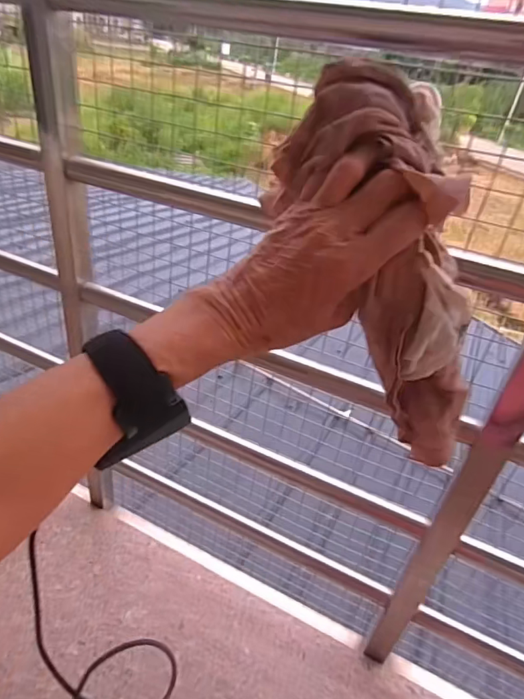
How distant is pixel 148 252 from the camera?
1.471ft

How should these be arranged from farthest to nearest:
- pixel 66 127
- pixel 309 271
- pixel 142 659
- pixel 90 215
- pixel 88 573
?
pixel 88 573 → pixel 142 659 → pixel 90 215 → pixel 66 127 → pixel 309 271

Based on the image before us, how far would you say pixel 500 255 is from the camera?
319mm

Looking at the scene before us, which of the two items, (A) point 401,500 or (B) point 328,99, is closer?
(B) point 328,99

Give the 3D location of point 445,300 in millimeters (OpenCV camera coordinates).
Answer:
(106, -28, 286)

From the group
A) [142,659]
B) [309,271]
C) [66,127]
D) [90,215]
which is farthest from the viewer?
[142,659]

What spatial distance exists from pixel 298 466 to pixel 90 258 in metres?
0.293

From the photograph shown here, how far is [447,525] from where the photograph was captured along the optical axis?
412mm

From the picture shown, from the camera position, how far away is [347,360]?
40.8 centimetres

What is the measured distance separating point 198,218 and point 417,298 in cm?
21.6

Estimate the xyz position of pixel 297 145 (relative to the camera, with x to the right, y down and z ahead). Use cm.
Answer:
(2.1, -12.6, 30.6)

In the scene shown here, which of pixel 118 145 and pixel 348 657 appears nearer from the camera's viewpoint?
pixel 118 145

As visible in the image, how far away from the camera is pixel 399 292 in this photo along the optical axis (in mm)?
287

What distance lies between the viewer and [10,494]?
0.691ft

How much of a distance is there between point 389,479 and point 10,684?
17.32 inches

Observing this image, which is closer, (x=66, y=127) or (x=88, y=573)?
(x=66, y=127)

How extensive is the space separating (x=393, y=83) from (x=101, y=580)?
0.591 metres

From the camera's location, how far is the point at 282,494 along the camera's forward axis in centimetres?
51.5

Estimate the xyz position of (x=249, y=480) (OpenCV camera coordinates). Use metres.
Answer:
(-0.015, 0.147, 0.531)

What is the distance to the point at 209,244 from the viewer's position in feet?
1.399

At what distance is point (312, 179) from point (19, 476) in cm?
23.2

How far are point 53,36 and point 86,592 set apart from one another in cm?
56.8

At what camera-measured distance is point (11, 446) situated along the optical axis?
0.218m
